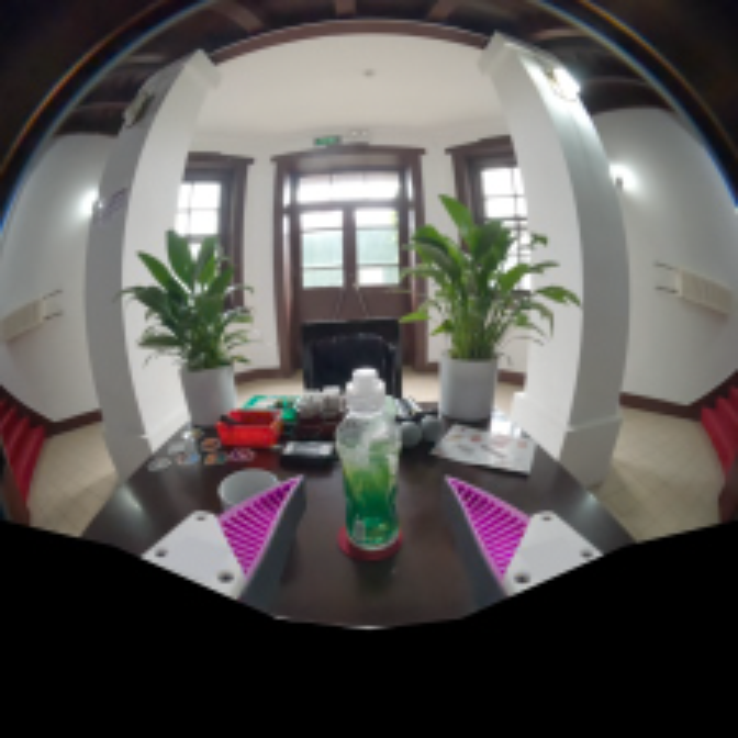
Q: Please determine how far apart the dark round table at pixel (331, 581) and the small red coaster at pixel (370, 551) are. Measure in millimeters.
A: approx 63 millimeters
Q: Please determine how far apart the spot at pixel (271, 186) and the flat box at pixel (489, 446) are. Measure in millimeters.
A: approx 3615 millimeters
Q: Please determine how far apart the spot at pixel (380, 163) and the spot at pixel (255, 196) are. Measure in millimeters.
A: approx 1607 millimeters
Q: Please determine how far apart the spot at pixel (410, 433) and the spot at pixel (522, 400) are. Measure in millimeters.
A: approx 1117 millimeters
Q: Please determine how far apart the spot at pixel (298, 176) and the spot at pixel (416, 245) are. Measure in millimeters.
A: approx 3449 millimeters
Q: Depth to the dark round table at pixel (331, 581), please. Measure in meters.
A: Close to 0.271 meters.
